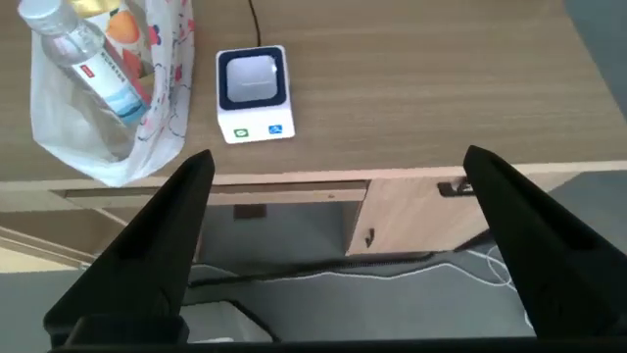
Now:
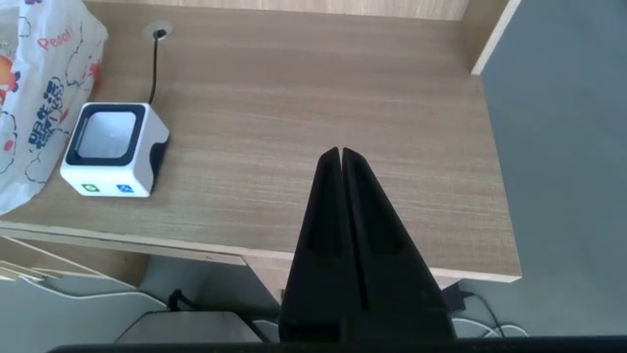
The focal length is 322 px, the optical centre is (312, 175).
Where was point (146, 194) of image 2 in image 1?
[293, 133]
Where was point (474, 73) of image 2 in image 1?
out of view
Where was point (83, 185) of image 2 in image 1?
[235, 131]
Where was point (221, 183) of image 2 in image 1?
[358, 116]
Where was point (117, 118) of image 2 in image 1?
[252, 63]
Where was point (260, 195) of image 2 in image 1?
[397, 122]
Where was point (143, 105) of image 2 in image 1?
[276, 47]
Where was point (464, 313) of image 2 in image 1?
hidden
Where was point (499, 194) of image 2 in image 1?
[603, 97]
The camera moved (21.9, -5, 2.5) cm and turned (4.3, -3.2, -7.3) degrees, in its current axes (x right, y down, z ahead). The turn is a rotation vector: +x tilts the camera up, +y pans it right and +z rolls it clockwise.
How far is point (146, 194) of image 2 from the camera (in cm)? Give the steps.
In image 1: (293, 133)
Lens distortion: small
Corrected for the turn = (293, 133) rotated by (-4.3, 3.2, 7.3) degrees = (315, 156)
Disparity in x = 315 - 146 = 169 px
Pixels from centre = 315 - 312 = 3 px
Depth = (focal length * move right - pixels from centre * move ahead) / disparity = (322 * 21.9 - 3 * 2.5) / 169 = (7051.8 - 7.5) / 169 = 7044.3 / 169 = 41.7 cm
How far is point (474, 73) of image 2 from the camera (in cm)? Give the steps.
In image 1: out of view, so can't triangulate
Depth by eye ≈ 54.7 cm
